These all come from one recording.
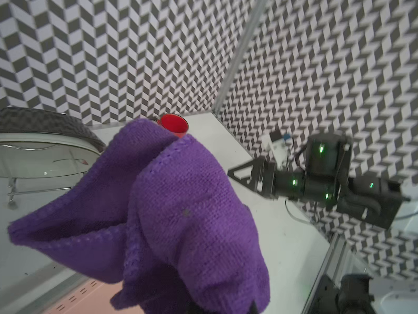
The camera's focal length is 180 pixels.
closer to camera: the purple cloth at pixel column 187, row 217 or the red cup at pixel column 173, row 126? the purple cloth
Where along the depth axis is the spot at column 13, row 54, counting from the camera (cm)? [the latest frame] 32.2cm
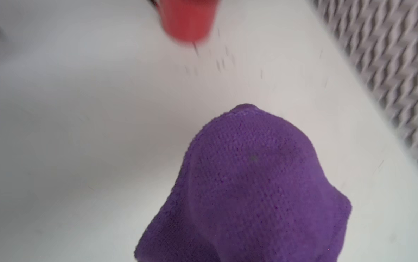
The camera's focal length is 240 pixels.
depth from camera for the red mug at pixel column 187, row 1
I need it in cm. 31.6cm
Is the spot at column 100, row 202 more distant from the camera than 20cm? yes
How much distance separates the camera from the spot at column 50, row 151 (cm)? 29.9cm
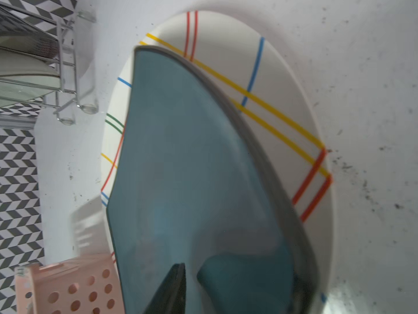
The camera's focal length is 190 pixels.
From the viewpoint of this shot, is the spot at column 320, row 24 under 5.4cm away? no
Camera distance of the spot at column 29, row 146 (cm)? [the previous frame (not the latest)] 29.6cm
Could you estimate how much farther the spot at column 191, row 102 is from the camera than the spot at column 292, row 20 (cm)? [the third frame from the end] 16.3cm
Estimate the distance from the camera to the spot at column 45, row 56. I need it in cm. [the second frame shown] 33.4cm
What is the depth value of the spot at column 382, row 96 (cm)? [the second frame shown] 47.7cm
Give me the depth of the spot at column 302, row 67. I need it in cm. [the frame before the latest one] 44.5cm
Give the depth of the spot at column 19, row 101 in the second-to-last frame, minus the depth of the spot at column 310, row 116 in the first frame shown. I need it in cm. -33.6cm
